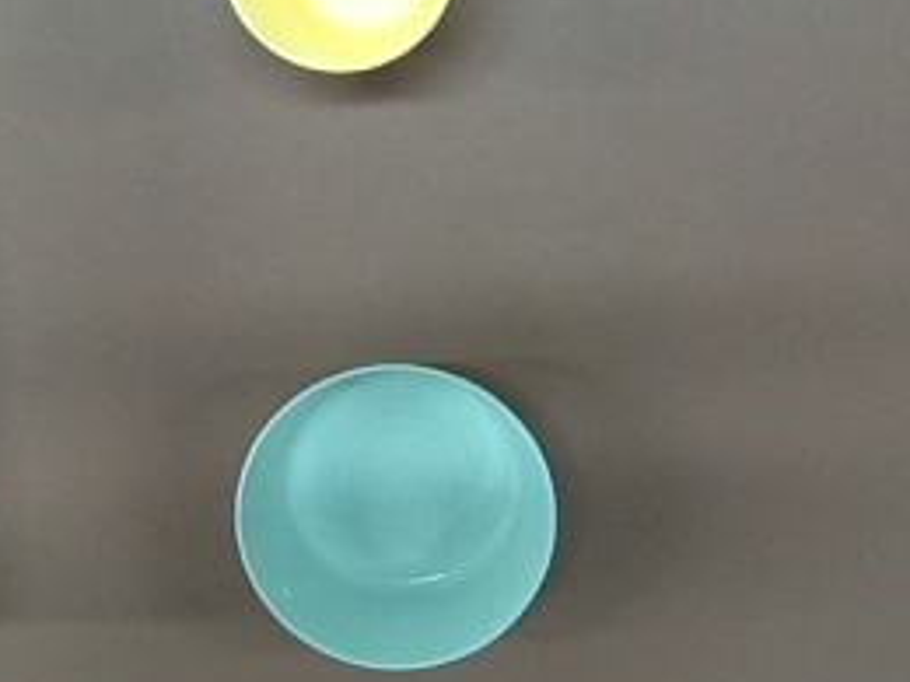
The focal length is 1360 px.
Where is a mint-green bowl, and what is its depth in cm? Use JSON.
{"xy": [400, 501], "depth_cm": 55.3}
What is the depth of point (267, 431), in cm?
50.7
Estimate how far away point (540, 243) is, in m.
0.534
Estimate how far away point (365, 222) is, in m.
0.533
